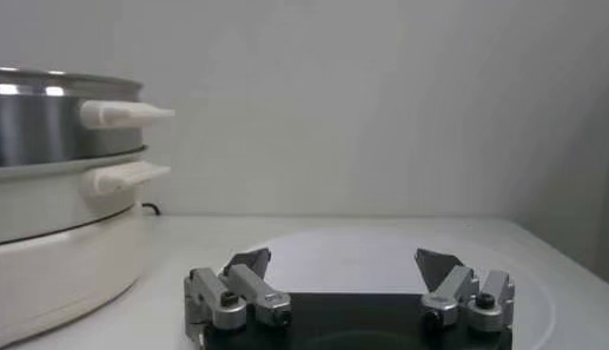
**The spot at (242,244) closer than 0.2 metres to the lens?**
nope

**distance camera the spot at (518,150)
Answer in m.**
0.651 metres

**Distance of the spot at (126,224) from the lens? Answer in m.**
0.406 metres

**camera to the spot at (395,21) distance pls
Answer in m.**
0.631 metres

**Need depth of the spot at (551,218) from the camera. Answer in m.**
0.668 metres

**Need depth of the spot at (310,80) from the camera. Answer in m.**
0.665 metres

